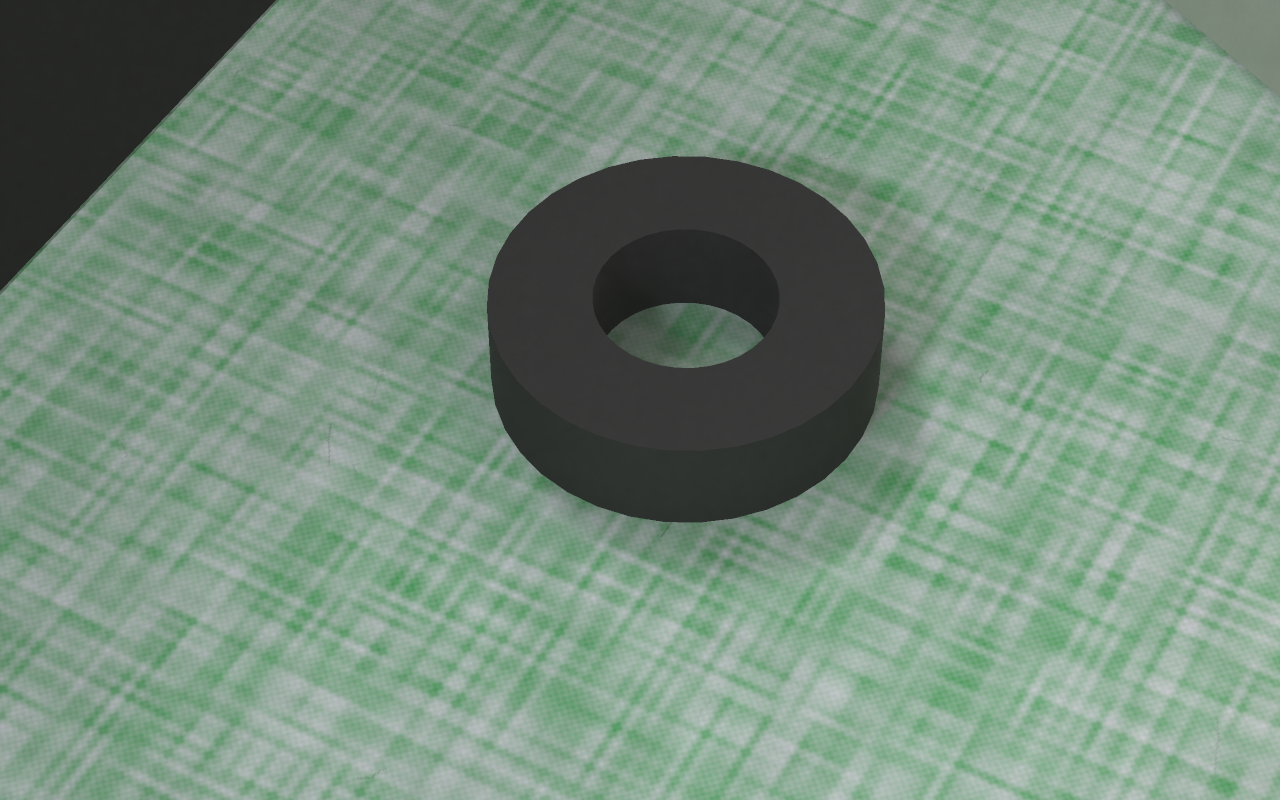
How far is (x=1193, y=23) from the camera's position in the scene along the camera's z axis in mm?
587

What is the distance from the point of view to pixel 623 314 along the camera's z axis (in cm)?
53.7

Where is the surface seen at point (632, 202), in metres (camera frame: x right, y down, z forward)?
(-0.001, -0.035, 0.531)

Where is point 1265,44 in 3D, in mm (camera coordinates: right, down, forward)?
(118, -67, 570)

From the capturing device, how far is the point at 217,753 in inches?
18.86

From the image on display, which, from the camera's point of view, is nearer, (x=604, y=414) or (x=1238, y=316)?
(x=604, y=414)

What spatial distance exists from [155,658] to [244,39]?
0.147 m

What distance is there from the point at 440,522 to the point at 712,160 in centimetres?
8.3

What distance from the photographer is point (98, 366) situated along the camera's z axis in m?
0.532

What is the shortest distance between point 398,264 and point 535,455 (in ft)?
0.178

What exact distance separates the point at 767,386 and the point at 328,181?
10.5cm

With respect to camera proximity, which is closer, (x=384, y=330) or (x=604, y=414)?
(x=604, y=414)

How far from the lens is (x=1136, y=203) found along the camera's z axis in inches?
21.92

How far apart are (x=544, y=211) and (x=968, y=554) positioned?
0.314 ft

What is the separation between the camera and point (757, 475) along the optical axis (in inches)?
19.79

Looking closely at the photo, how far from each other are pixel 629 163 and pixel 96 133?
38.6 cm

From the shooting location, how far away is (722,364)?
506 mm

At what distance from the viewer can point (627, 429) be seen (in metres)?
0.497

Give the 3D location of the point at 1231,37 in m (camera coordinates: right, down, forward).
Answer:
(0.113, -0.069, 0.578)

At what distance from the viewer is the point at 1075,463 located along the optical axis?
51.7 cm
